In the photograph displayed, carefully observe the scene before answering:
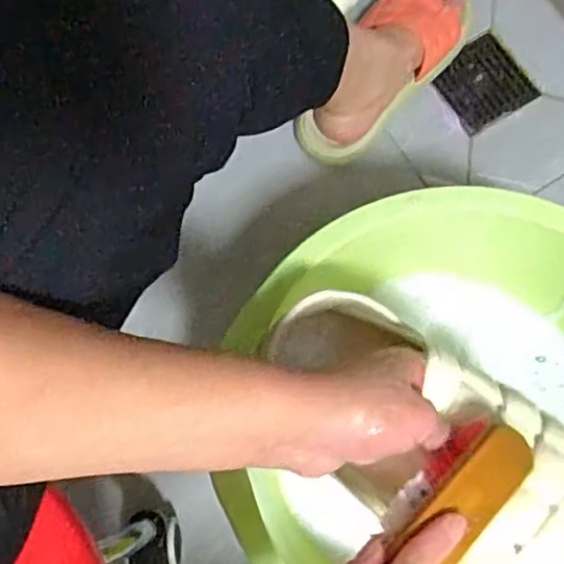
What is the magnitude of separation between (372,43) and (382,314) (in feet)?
0.994

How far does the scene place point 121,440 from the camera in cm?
31.3

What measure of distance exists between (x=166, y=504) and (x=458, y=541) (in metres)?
0.372

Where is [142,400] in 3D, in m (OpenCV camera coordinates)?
(-0.065, 0.055, 0.316)

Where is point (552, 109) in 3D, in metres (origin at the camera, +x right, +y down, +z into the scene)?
(0.307, -0.195, 0.769)

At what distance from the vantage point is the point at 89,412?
30.2cm

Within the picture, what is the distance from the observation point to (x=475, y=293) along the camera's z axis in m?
0.641

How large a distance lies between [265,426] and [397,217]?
0.837 feet

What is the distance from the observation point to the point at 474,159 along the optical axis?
2.483 ft

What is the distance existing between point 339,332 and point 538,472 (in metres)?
0.171

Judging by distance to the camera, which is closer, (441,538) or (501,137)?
(441,538)

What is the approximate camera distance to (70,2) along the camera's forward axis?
1.100ft

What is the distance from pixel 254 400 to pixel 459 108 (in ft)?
1.805

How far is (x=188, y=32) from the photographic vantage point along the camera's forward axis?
36.6 cm

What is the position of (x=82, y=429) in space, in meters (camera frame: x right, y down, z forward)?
(-0.088, 0.065, 0.302)

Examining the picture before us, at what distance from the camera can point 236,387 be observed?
1.107 ft

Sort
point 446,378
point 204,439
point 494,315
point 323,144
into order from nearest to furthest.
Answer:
point 204,439 → point 446,378 → point 494,315 → point 323,144

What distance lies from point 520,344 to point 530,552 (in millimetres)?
296

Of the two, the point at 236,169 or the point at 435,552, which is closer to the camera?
the point at 435,552

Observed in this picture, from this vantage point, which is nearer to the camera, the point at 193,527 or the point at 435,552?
the point at 435,552

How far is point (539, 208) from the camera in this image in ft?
1.730

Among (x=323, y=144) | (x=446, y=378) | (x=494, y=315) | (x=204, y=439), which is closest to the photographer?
(x=204, y=439)

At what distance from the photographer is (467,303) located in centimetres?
64.3
